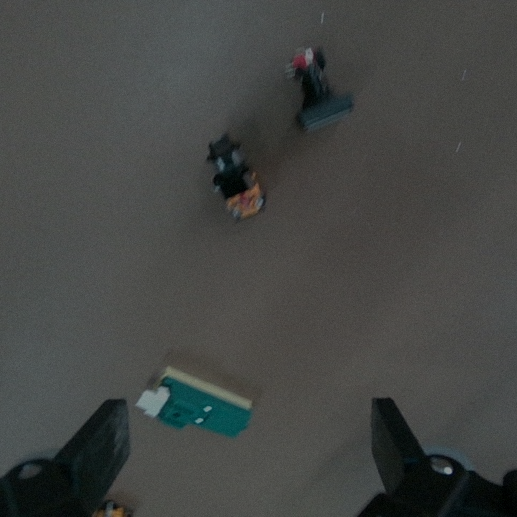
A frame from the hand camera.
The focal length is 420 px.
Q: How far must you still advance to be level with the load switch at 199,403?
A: 0.311 meters.
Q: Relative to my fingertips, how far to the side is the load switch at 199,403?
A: 0.077 meters left.
